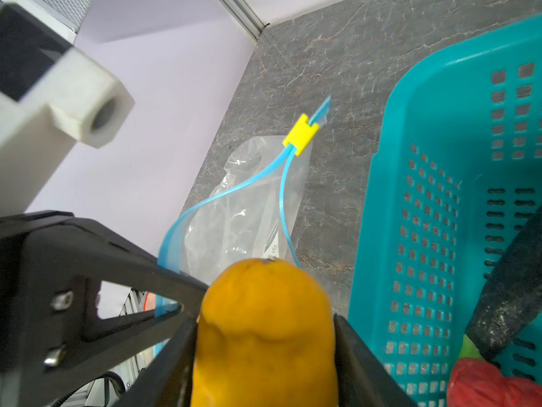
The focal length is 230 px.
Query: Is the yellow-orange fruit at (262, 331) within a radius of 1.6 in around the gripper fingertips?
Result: Yes
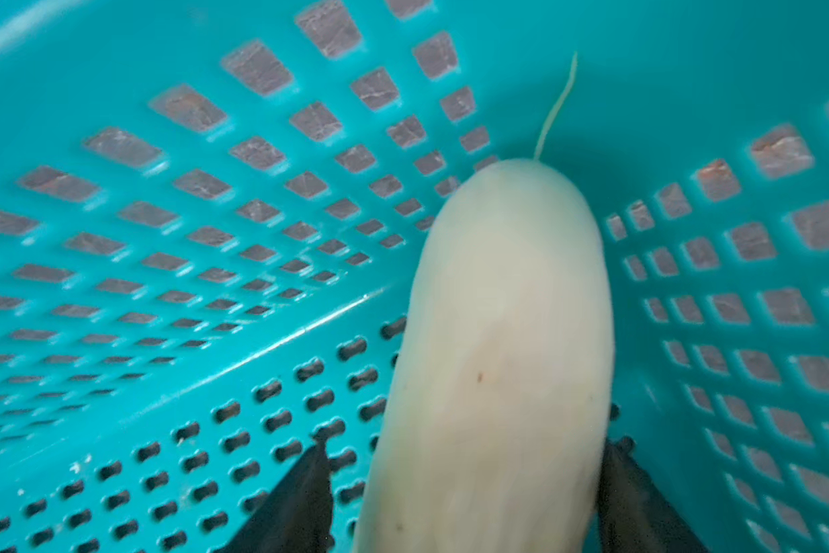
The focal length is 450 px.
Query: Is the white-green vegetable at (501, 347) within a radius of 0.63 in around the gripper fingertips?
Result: No
